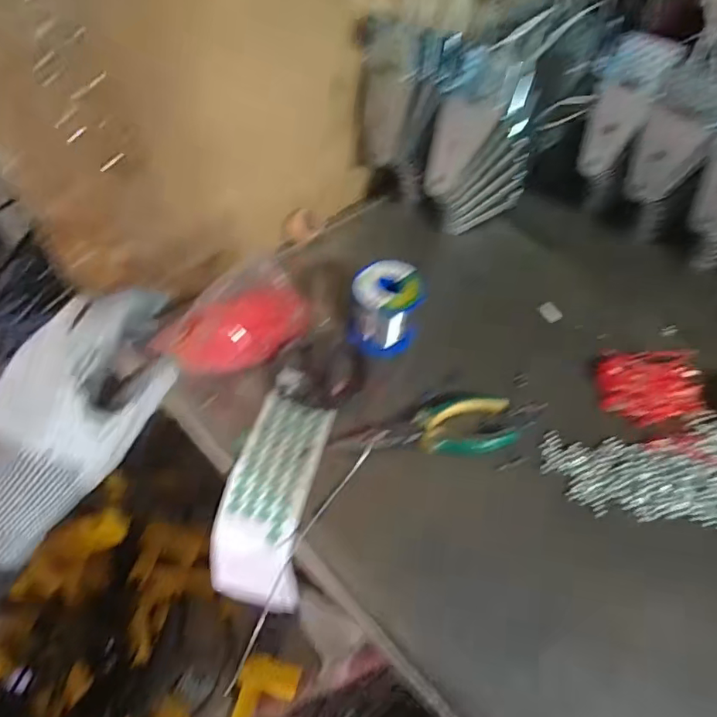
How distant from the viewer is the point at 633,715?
0.351 metres

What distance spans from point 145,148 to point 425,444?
33.5cm

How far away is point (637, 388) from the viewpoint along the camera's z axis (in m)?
0.483

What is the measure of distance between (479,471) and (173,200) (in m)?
0.383

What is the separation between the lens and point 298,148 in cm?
53.4

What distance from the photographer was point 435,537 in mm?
509

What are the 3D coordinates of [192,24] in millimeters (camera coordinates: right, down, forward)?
(-128, -257, 405)

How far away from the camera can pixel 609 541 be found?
43.2 centimetres

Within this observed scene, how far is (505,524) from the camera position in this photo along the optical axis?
0.488 metres

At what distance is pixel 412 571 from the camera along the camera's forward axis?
0.504 metres

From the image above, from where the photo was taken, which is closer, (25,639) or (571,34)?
(571,34)

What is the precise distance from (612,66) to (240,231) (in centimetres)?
43.6

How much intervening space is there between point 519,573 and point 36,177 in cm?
50.3

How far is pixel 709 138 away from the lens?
518 millimetres

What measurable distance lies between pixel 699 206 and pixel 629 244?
0.102 metres

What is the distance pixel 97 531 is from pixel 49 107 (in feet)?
2.562

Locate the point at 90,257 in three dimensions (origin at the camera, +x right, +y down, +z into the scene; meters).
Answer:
(-0.228, -0.085, 0.445)

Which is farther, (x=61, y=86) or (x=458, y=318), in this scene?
(x=458, y=318)

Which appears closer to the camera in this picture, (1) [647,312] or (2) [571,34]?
(2) [571,34]

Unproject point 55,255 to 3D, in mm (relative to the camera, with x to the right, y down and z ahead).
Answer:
(-242, -82, 419)

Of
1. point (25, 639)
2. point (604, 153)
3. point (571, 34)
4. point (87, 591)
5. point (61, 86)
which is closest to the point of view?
point (61, 86)

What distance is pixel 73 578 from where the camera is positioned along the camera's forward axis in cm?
88.7

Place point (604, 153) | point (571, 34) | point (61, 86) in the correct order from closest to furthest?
point (61, 86) → point (571, 34) → point (604, 153)
